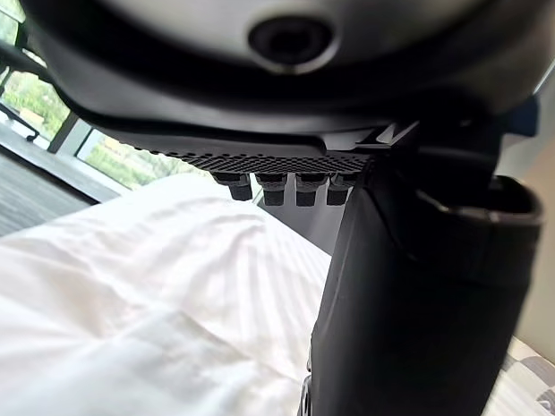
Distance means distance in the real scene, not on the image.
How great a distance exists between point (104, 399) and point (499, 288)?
21.0cm

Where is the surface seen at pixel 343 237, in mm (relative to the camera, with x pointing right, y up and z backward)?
(17, -7, -66)

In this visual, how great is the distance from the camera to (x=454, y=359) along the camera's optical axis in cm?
4.6

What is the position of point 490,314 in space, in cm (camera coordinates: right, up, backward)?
(3.7, -1.8, -4.3)

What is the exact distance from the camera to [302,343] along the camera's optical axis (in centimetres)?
33.6

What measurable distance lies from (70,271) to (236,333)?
16.4cm

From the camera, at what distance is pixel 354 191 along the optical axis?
6.6 centimetres

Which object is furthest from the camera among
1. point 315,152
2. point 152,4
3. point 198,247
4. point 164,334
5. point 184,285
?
point 198,247

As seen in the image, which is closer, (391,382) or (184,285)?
(391,382)

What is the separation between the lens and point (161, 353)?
0.686ft

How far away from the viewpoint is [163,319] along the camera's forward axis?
242 millimetres

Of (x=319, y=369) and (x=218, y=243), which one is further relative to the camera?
(x=218, y=243)

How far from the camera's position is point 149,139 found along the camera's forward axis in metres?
0.062

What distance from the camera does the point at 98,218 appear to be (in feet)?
1.108

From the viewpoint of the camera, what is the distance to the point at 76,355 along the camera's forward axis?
17.3 centimetres

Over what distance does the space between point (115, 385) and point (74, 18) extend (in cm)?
20.6

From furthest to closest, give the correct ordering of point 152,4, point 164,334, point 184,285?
point 184,285 > point 164,334 > point 152,4

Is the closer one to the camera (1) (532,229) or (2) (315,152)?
(1) (532,229)

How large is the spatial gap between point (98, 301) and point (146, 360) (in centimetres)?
6.7

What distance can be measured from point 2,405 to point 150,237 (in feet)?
0.786

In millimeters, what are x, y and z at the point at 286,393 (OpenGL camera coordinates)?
(9, -175, -243)

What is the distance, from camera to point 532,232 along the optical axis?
0.042 m
